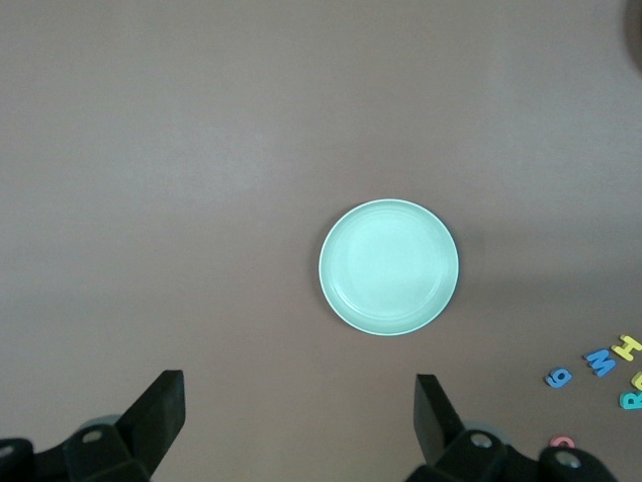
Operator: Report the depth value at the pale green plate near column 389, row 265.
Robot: 22.9 inches.
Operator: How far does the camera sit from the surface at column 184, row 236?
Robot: 23.6 inches.
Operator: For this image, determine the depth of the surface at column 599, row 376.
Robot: 23.2 inches.
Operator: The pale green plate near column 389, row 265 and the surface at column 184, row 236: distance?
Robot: 12.4 inches.
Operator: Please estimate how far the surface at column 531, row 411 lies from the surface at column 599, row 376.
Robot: 4.5 inches.
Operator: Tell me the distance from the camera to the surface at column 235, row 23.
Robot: 21.9 inches.
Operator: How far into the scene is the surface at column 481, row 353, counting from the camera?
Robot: 23.4 inches.
